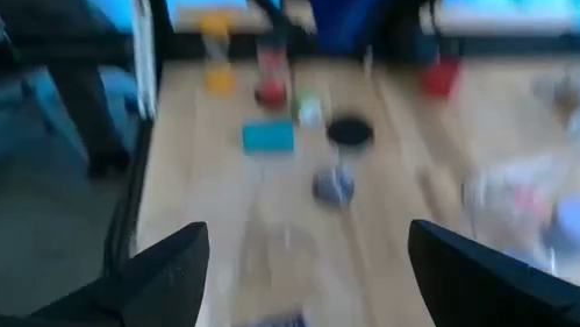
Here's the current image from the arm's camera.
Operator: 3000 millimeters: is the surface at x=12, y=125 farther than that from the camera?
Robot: Nope
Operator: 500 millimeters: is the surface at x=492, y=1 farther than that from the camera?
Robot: Yep
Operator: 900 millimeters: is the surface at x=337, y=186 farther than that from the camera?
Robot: Nope
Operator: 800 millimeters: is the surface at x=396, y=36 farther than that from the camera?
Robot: Nope
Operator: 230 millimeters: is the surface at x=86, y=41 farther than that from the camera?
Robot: Yep
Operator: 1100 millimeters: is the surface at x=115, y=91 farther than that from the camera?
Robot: Yep
